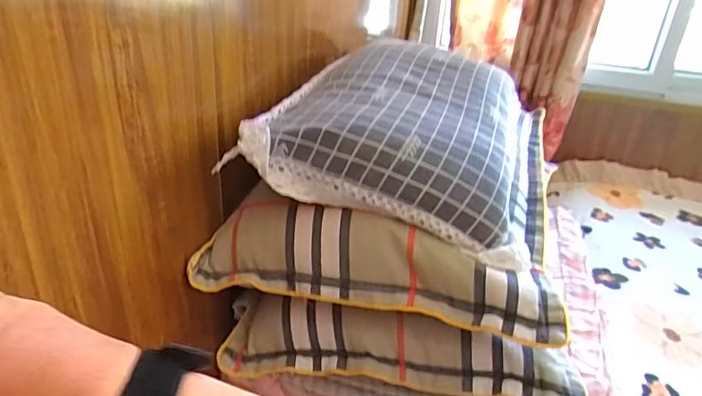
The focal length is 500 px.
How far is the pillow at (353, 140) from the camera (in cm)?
59.6
